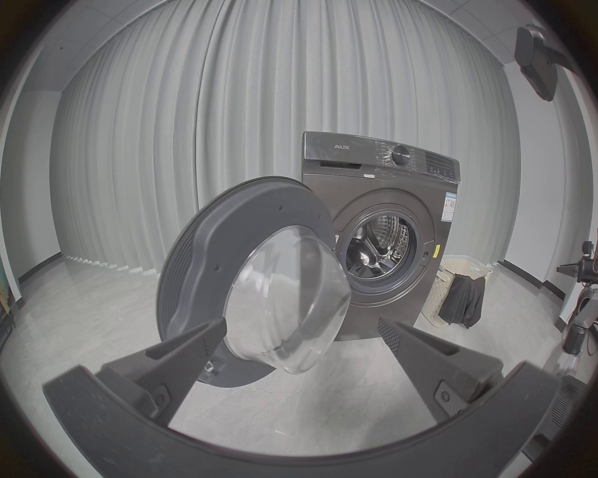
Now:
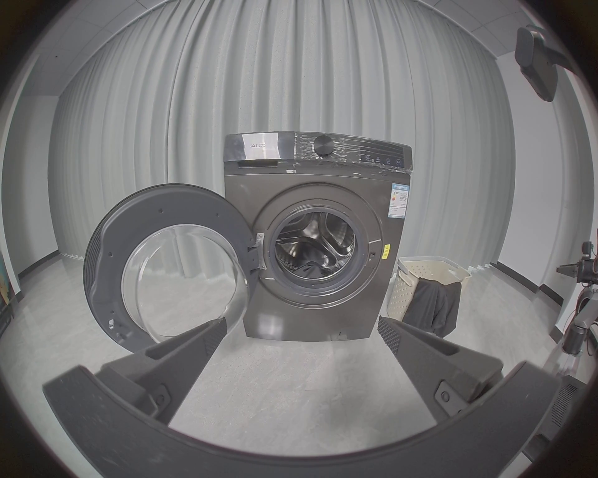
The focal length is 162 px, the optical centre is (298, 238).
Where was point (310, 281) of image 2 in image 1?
[367, 280]
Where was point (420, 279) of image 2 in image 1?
[455, 275]
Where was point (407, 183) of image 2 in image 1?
[456, 192]
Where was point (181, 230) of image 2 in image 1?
[297, 231]
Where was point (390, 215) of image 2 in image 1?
[442, 219]
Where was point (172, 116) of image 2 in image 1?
[201, 108]
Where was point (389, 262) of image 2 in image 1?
[437, 260]
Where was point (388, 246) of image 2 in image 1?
[438, 246]
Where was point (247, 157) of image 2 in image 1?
[331, 157]
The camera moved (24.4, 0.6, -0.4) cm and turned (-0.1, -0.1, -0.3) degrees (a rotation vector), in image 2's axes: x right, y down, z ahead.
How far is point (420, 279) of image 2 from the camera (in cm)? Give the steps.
Match in image 1: (455, 275)
Lens distortion: too large to triangulate
Estimated depth: about 57.8 cm
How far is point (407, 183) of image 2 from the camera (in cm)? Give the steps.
Match in image 1: (456, 192)
Lens distortion: too large to triangulate
Estimated depth: about 45.2 cm
